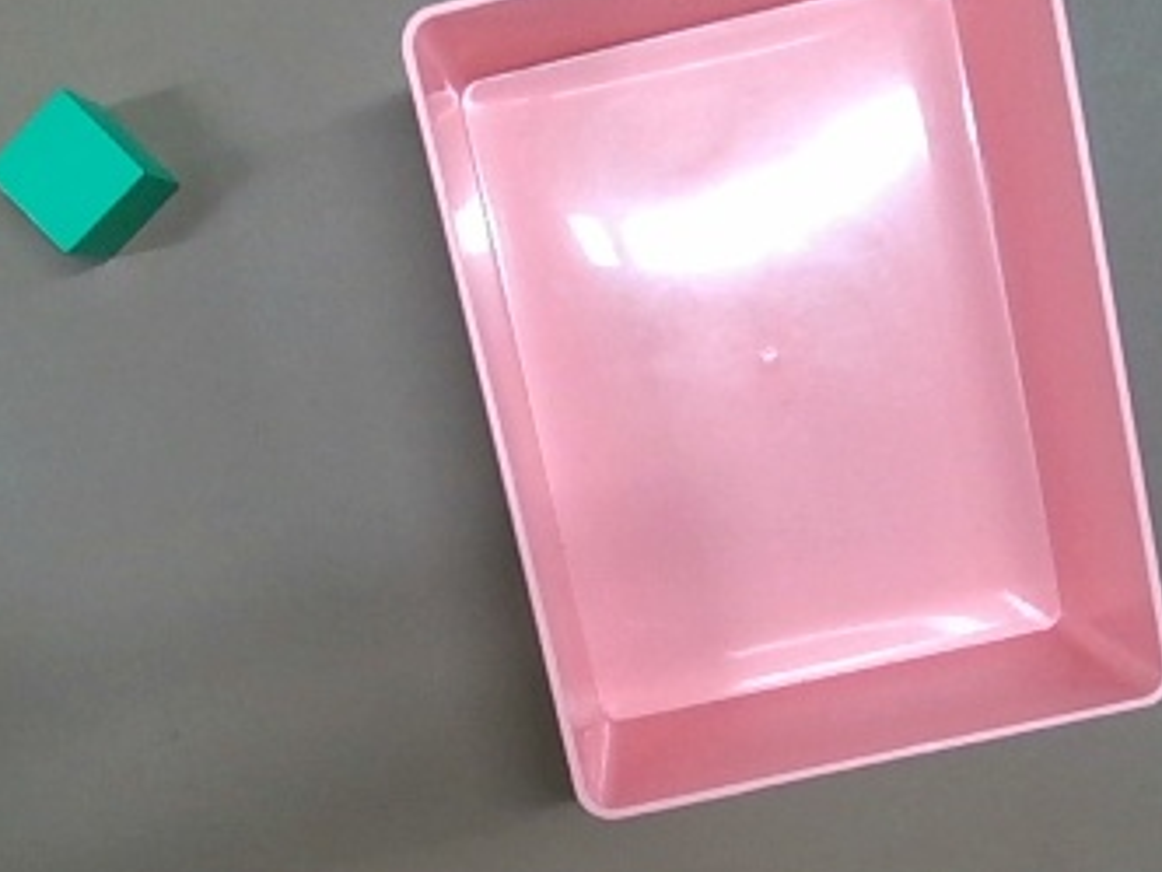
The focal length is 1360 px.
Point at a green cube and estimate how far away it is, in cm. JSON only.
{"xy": [78, 173], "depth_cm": 56.3}
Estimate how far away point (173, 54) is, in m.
0.605
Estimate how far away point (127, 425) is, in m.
0.632
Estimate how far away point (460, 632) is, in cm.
64.2
